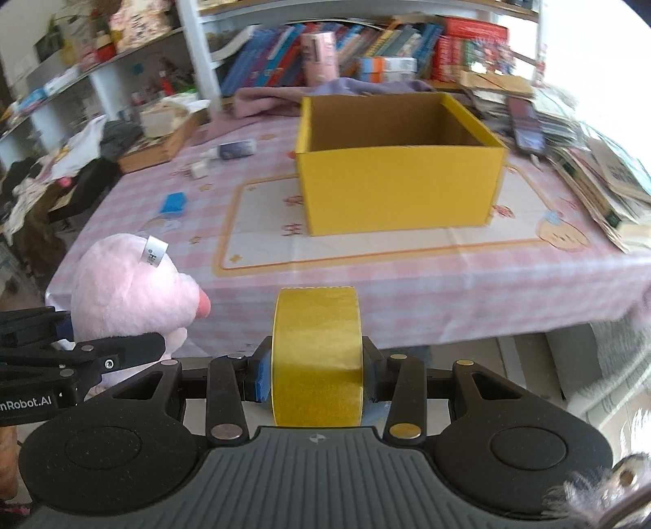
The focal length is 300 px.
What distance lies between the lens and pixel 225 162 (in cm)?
56.0

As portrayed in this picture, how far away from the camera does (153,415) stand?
2.22 inches

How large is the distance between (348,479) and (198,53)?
34.47 inches

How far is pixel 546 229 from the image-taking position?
0.349 m

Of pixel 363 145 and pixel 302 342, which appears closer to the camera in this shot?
pixel 302 342

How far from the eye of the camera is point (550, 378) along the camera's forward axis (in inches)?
33.01

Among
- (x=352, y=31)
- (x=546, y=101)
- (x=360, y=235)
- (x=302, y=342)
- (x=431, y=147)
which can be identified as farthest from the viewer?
(x=352, y=31)

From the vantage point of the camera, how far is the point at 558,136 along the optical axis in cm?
47.0

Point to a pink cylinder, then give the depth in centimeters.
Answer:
(319, 58), 62.4 centimeters

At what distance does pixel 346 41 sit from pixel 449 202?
0.626 meters

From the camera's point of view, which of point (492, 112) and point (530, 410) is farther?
point (492, 112)

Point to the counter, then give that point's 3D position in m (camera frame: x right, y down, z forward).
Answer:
(366, 292), at (0.057, 0.024, 0.343)

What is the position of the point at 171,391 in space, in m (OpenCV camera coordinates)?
(-0.038, 0.032, 0.069)

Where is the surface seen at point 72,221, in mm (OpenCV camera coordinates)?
(-729, -150, 683)

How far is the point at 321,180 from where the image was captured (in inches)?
12.58

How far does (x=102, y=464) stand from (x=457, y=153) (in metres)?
0.352

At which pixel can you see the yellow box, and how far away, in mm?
(400, 186), 323 mm

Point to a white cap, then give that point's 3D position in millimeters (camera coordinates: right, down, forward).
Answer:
(199, 169), at (-219, -190, 519)

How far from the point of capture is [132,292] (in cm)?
13.1

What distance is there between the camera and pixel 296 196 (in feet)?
1.467

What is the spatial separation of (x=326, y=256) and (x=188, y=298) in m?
0.229
